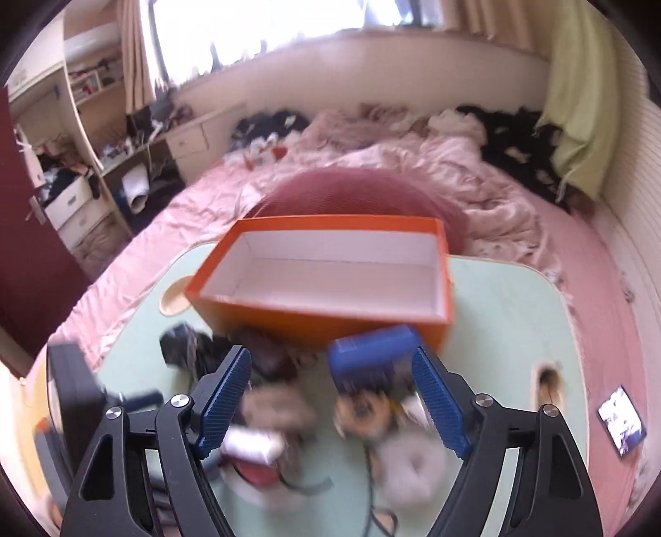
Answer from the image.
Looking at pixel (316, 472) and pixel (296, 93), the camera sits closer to pixel (316, 472).
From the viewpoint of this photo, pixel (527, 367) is 181 mm away.
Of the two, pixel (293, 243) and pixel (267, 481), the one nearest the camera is pixel (267, 481).
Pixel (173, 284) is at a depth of 351 mm.
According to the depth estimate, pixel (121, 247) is 1464 mm from the camera.
